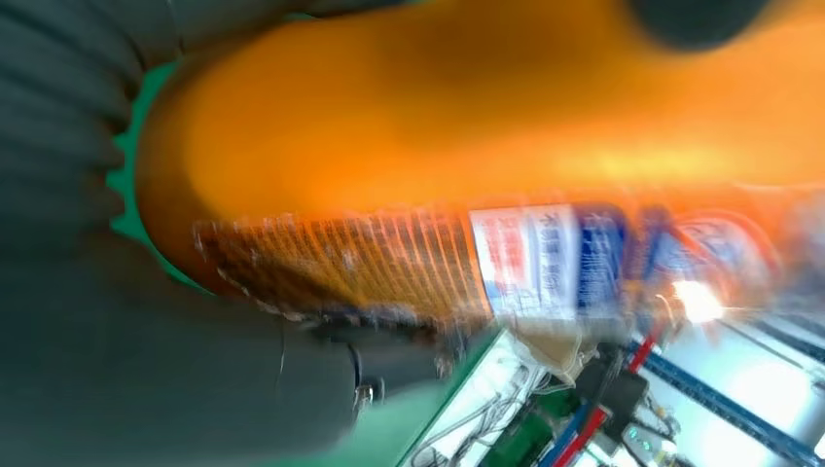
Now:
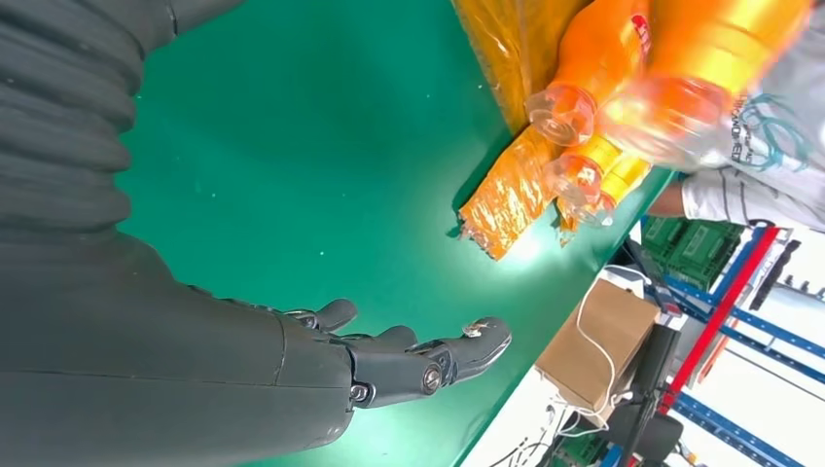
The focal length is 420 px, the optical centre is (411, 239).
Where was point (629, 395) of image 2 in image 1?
[597, 354]
